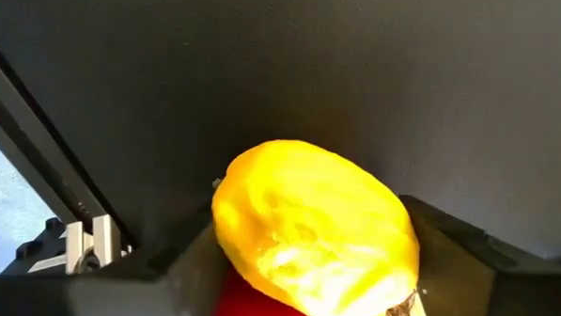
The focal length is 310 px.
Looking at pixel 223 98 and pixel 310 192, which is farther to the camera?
pixel 223 98

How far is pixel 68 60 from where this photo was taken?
0.10m

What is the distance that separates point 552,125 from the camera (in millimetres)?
107

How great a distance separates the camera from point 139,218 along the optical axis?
0.13 metres

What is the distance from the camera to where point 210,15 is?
0.308ft

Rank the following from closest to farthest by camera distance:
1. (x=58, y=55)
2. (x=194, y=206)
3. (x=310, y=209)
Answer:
(x=310, y=209), (x=58, y=55), (x=194, y=206)

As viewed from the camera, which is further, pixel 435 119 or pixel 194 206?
pixel 194 206

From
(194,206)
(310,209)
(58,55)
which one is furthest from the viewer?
(194,206)

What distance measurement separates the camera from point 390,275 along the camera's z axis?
0.08m

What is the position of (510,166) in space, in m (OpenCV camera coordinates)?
(0.089, 0.003, 0.115)

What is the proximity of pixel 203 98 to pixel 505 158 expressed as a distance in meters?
0.11

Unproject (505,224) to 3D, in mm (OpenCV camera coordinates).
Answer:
(97, 29, 128)

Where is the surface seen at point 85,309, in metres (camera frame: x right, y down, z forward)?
(-0.026, 0.021, 0.042)

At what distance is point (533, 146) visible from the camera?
0.11 meters

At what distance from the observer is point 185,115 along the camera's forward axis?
11.0 centimetres

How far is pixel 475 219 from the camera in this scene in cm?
12.8

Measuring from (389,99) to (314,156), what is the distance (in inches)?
1.49

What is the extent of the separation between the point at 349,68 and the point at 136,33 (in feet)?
0.23

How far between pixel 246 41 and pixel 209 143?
4.0 centimetres

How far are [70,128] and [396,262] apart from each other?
0.12 m

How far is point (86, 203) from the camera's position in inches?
5.02

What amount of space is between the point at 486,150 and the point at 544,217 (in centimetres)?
4.7
